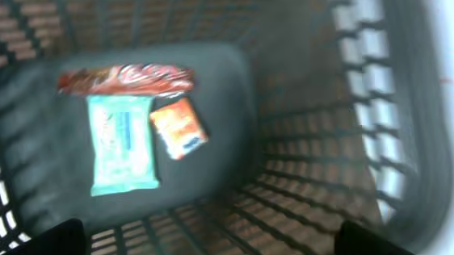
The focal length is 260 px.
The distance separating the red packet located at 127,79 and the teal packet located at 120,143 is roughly 8.4 cm.
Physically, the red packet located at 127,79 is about 17.0 cm in length.
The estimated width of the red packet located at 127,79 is 3.9 cm.
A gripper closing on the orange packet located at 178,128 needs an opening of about 5.9 cm.
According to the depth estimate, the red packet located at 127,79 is 34.4 cm from the camera.
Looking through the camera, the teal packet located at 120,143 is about 34.4 cm away.
